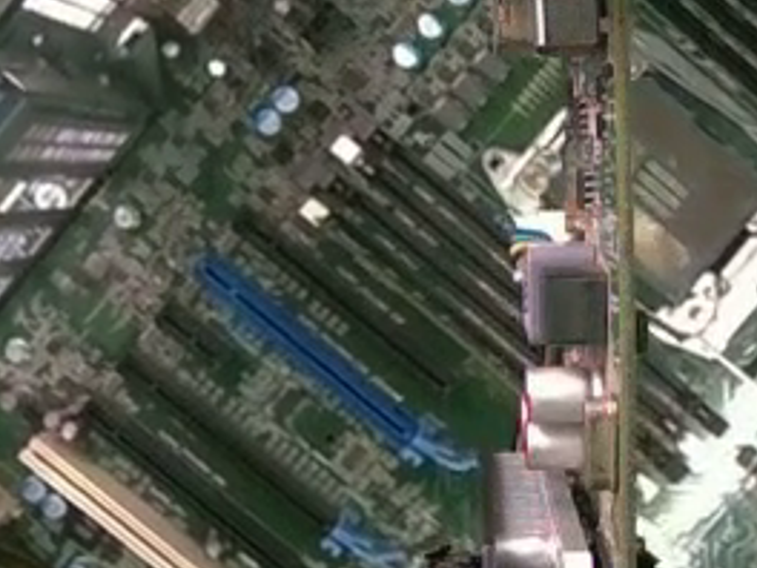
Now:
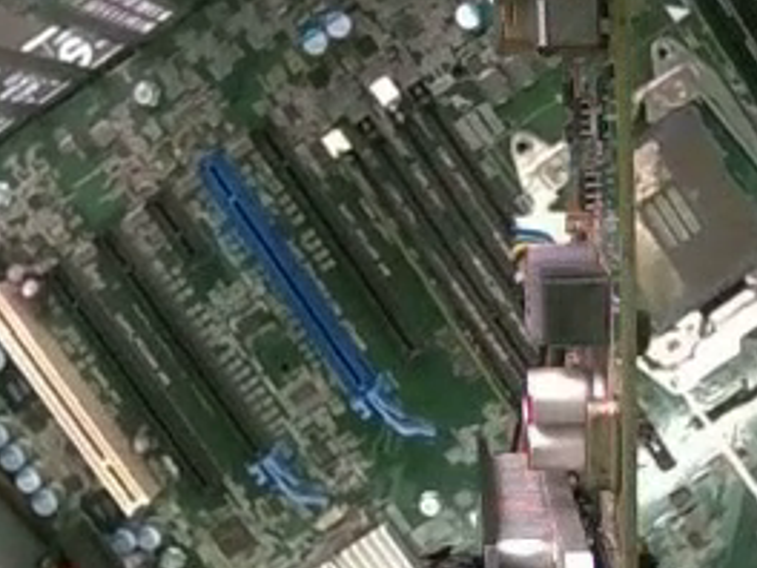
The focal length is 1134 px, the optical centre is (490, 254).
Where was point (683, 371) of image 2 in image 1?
[711, 334]
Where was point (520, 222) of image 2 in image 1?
[517, 225]
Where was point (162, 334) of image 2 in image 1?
[204, 438]
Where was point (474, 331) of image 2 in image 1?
[500, 353]
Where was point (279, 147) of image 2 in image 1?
[263, 231]
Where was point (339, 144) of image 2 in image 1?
[317, 212]
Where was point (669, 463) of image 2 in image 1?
[722, 427]
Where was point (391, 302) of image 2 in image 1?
[412, 347]
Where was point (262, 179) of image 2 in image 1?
[257, 265]
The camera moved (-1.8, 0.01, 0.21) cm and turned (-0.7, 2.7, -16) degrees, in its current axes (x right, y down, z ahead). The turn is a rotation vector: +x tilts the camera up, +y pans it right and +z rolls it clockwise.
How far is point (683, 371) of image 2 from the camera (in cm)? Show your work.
Match in image 1: (711, 334)
Lens distortion: small
Without the rotation = (711, 334) rotated by (0.7, -2.7, 16) degrees = (628, 370)
Shift in x = 628 - 683 = -55 px
Pixels from centre = 628 - 490 = 138 px
Depth = (focal length · move right - pixels from centre · move ahead) / shift = (1134 · (-1.8) - 138 · 0.21) / (-55) = (-2041.2 - 28.98) / (-55) = -2070.18 / (-55) = 37.6 cm
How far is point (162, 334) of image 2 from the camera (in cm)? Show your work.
Match in image 1: (204, 438)
Lens distortion: small
Without the rotation = (204, 438) rotated by (0.7, -2.7, 16) degrees = (109, 332)
Shift in x = 109 - 162 = -53 px
Pixels from centre = 109 - 490 = -381 px
Depth = (focal length · move right - pixels from centre · move ahead) / shift = (1134 · (-1.8) - (-381) · 0.21) / (-53) = (-2041.2 - (-80.01)) / (-53) = -1961.19 / (-53) = 37.0 cm
